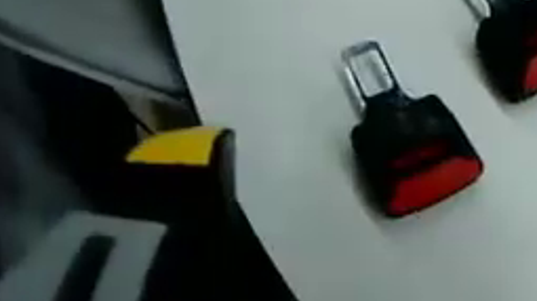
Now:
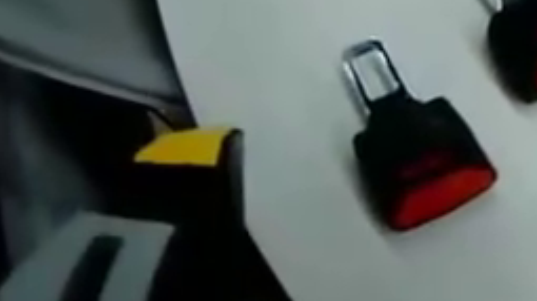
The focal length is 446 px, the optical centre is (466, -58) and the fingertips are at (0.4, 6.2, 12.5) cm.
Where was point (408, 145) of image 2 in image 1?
[401, 138]
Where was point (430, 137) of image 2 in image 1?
[422, 131]
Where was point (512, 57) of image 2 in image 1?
[499, 61]
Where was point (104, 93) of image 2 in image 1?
[110, 86]
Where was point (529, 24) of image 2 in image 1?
[515, 30]
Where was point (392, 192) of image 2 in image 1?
[386, 181]
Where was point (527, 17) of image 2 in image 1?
[513, 24]
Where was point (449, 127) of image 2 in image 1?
[440, 122]
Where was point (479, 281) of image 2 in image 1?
[467, 269]
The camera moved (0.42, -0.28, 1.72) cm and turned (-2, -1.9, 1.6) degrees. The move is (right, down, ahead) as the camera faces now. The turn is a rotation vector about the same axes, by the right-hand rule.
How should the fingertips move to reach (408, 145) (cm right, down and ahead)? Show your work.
Match in image 1: (401, 138)
Lens distortion: large, but it mostly cancels out here
With the camera's turn undone = (401, 138) rotated by (2, 1.9, -1.6) degrees = (422, 120)
Shift in y = 120 - 145 = -25 px
Pixels from centre = 120 - (-58) = 178 px
Depth = (focal length * move down - pixels from centre * move ahead) / shift = (446 * (-0.28) - 178 * 1.72) / (-25) = (-124.88 - 306.16) / (-25) = -431.04 / (-25) = 17.2 cm
Right of the camera ~ -2.4 cm
Down from the camera ~ 8.5 cm
From the fingertips = (right, down, depth) - fingertips = (-2.4, 8.5, 17.2) - (0.4, 6.2, 12.5) = (-2.8, 2.3, 4.7) cm
Between the fingers? no
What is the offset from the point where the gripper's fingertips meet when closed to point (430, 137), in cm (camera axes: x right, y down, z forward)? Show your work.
Match in image 1: (422, 131)
Lens distortion: large, but it mostly cancels out here
With the camera's turn undone = (422, 131) rotated by (2, 1.9, -1.6) degrees = (442, 113)
Shift in y = 113 - 137 = -24 px
Pixels from centre = 113 - (-58) = 171 px
Depth = (focal length * move down - pixels from centre * move ahead) / shift = (446 * (-0.28) - 171 * 1.72) / (-24) = (-124.88 - 294.12) / (-24) = -419 / (-24) = 17.5 cm
Right of the camera ~ -1.5 cm
Down from the camera ~ 8.3 cm
From the fingertips = (right, down, depth) - fingertips = (-1.5, 8.3, 17.5) - (0.4, 6.2, 12.5) = (-1.9, 2.1, 5.0) cm
Between the fingers? no
